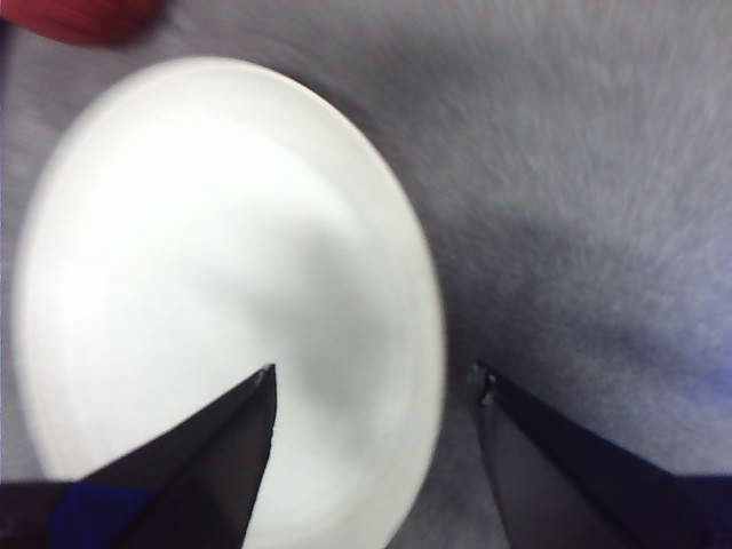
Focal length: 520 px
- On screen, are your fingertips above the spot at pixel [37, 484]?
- Yes
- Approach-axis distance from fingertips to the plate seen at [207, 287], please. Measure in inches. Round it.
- 3 inches
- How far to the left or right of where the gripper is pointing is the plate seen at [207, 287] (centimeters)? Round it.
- Left 7 centimeters
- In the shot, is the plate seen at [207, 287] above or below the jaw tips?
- Above
